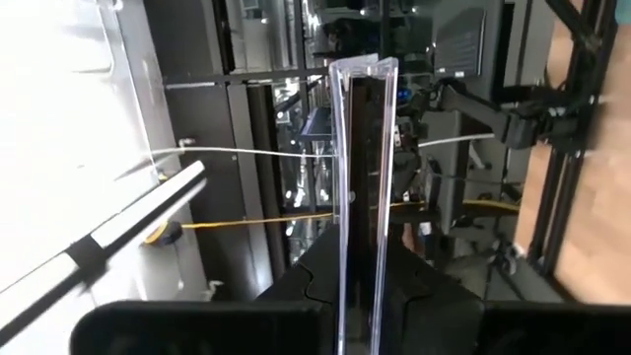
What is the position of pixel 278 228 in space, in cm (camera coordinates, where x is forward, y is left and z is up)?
(389.7, 48.7, -57.9)

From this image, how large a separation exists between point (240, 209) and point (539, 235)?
11.015 feet

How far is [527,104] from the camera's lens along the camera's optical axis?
0.658 metres

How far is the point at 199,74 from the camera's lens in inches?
137.12

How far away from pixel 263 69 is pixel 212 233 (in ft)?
6.720

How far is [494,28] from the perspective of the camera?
2.889ft

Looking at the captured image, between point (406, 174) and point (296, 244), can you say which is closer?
point (406, 174)

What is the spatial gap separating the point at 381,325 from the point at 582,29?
29.27 inches

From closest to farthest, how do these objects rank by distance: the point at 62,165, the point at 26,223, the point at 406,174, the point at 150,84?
the point at 406,174 → the point at 26,223 → the point at 62,165 → the point at 150,84

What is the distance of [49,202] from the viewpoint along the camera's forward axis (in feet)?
6.758

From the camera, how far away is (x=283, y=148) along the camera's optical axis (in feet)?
12.509

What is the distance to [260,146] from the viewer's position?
369.3cm

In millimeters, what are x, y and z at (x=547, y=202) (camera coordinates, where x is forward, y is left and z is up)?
(754, -548, -52)

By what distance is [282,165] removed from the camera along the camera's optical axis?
3758 millimetres

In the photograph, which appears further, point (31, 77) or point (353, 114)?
point (31, 77)

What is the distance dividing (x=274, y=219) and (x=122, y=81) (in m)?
2.044

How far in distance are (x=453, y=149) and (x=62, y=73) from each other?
8.806ft

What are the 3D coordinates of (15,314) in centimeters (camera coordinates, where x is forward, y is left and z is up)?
(98.5, 94.4, -41.5)

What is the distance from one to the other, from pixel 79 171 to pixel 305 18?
2.653m

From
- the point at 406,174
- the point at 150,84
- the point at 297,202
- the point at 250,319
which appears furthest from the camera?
the point at 297,202

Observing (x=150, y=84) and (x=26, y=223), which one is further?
(x=150, y=84)

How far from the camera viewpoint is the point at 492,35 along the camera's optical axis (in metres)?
0.891

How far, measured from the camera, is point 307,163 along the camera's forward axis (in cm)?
374.2
